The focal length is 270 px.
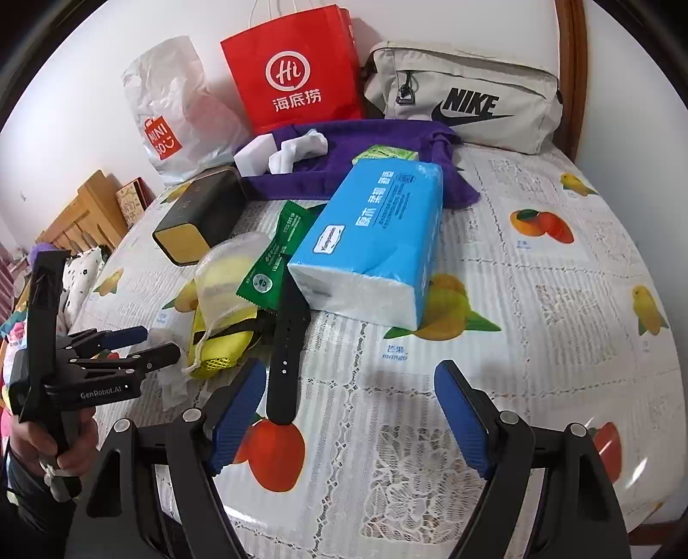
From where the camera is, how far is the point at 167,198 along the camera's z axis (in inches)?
17.82

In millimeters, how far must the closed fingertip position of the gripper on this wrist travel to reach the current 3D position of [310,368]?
65

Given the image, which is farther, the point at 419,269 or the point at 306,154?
the point at 306,154

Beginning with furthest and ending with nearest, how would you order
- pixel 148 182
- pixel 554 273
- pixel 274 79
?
1. pixel 148 182
2. pixel 274 79
3. pixel 554 273

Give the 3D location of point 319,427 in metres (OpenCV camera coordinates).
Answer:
(-0.020, 0.089, 0.158)

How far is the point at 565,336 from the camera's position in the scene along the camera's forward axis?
0.157m

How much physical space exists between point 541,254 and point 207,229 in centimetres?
35.2

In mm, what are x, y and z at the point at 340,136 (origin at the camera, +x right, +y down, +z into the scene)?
(-16, -281, 421)

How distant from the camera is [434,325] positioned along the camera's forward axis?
18.9cm

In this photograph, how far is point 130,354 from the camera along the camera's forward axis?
0.151 meters

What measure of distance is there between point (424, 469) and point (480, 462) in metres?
0.086

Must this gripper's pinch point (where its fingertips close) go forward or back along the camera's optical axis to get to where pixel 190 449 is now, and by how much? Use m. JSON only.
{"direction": "back", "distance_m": 0.074}

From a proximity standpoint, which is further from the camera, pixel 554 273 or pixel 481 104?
pixel 481 104

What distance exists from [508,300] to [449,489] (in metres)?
0.149

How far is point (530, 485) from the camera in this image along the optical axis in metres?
0.102

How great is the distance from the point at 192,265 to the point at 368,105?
0.427 m

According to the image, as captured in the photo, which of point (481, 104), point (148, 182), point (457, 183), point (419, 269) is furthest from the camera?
point (148, 182)

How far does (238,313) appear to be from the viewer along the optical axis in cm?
18.6

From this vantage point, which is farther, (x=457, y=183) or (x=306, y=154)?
(x=306, y=154)

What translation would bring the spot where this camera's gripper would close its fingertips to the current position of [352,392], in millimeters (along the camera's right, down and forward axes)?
(1, 30, 40)

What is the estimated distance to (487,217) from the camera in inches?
9.81

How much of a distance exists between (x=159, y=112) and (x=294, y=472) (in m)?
0.593

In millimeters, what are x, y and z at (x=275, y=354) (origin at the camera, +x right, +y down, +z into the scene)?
(-52, 43, 179)

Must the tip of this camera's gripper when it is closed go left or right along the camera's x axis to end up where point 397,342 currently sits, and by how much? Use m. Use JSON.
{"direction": "right", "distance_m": 0.033}

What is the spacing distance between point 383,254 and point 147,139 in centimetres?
60.2

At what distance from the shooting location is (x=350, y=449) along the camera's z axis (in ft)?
0.478

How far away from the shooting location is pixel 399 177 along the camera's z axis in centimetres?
21.0
